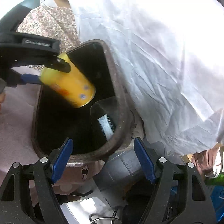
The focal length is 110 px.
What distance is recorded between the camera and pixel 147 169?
7.0 cm

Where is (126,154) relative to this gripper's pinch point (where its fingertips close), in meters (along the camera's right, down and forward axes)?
(0.110, 0.249, 0.547)

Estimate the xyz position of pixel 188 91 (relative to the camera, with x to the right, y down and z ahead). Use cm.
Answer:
(12.9, -3.4, 14.3)

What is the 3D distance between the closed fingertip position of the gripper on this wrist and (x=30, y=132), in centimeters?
16.2

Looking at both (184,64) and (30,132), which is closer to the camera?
(184,64)

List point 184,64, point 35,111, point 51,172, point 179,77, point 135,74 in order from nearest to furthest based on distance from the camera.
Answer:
point 51,172 → point 184,64 → point 179,77 → point 35,111 → point 135,74

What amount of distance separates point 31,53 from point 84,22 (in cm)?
44.0

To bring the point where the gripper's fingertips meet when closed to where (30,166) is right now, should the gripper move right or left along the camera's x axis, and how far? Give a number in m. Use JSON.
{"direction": "left", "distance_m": 0.054}

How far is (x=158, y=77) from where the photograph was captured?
19.9 centimetres

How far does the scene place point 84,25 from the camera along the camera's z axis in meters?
0.37

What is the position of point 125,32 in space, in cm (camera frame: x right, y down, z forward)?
(3.8, -19.0, 20.4)

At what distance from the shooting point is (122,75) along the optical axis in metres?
0.39

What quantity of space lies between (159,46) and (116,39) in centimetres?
17.7

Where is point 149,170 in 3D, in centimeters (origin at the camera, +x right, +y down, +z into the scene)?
(2.9, 4.3, 6.7)

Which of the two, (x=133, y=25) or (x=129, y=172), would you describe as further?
(x=129, y=172)

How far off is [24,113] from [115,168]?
2.129 feet

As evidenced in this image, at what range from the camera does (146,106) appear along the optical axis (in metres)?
0.33

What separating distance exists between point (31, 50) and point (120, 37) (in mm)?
249

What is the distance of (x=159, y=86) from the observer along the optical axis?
0.707ft

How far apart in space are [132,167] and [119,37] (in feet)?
2.30

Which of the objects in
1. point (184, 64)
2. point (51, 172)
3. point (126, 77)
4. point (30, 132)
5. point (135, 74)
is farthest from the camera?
point (126, 77)

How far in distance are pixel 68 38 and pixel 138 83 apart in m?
0.66

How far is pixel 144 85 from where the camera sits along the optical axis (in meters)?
0.28

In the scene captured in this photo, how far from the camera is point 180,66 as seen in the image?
13.1 centimetres

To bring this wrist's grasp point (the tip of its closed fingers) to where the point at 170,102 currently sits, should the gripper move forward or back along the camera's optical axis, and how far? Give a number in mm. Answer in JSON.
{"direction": "forward", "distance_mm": 74}

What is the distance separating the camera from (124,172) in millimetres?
628

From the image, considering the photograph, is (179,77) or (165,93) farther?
(165,93)
